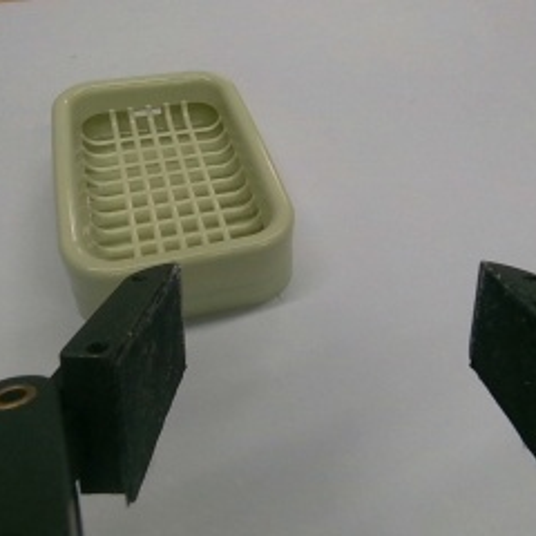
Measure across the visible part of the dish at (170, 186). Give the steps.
Real size ≈ 8.4 cm
Edge pixels: (58, 206), (282, 187)
Size in the image = √((282 - 58)² + (206 - 187)²) = 225 px
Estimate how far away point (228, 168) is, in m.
0.22
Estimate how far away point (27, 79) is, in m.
0.28
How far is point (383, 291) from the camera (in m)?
0.20
